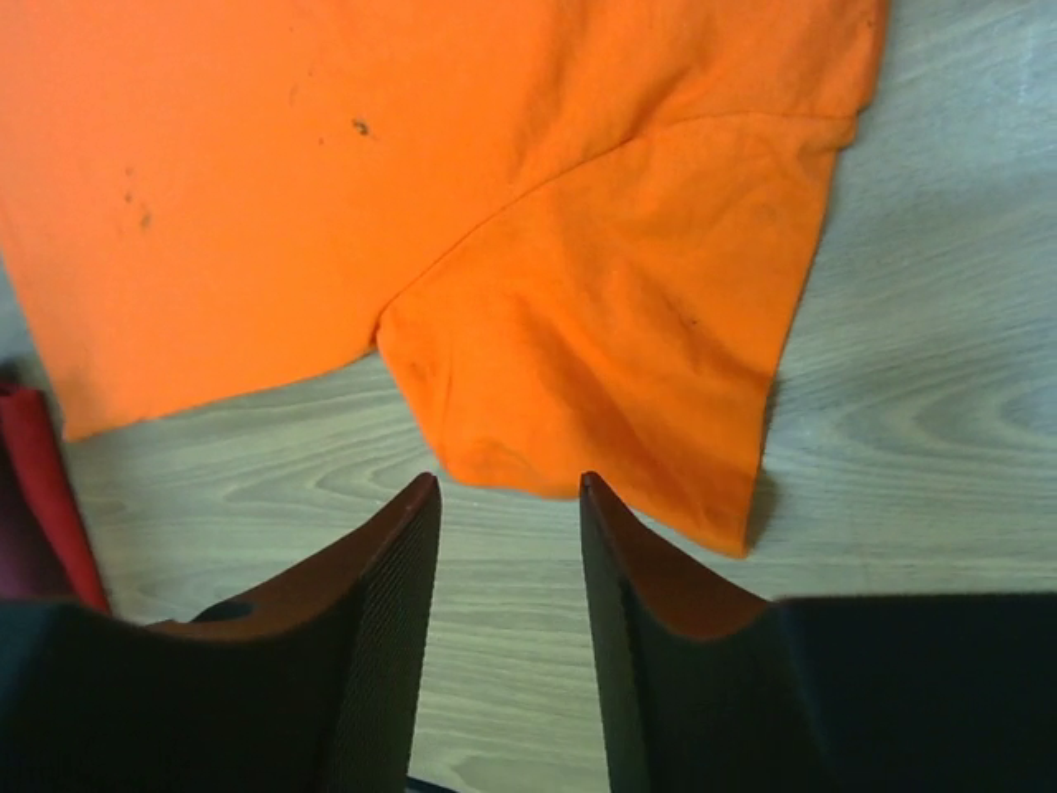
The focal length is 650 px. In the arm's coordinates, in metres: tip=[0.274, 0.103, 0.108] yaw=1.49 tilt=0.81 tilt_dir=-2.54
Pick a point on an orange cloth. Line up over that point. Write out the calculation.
Orange cloth: pixel (555, 199)
Spot straight below the gripper: (663, 396)
Offset right in the image ≈ -0.039 m
Offset up in the image ≈ 0.066 m
Image right, in the arm's axes = (cos(yaw), sin(yaw)) = (cos(1.49), sin(1.49)) = (0.081, 0.997)
Image up, in the arm's axes = (-sin(yaw), cos(yaw)) = (-0.997, 0.081)
Move = offset right × image right + offset up × image up = -0.039 × (0.081, 0.997) + 0.066 × (-0.997, 0.081) = (-0.069, -0.034) m
Target = tip + move = (0.274, 0.103) + (-0.069, -0.034) = (0.205, 0.069) m
Length of the move = √((-0.069)² + (-0.034)²) = 0.077 m
Lined up before moving (within 0.02 m)? 0.077 ≥ 0.02, so no
